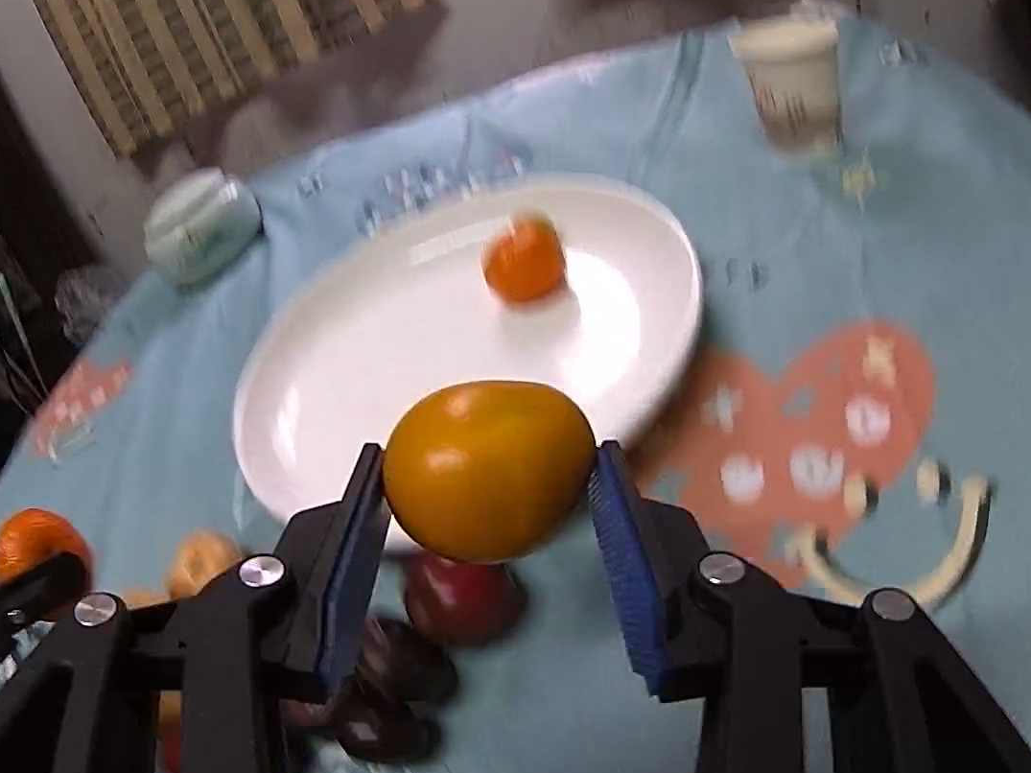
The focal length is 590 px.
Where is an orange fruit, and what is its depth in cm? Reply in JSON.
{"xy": [527, 260], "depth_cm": 31.5}
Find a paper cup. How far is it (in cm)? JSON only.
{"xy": [787, 57], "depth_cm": 29.1}
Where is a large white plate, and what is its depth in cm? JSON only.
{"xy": [398, 320], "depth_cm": 36.6}
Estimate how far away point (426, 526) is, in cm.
10.6
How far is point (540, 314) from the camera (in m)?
0.32
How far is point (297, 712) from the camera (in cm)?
16.6
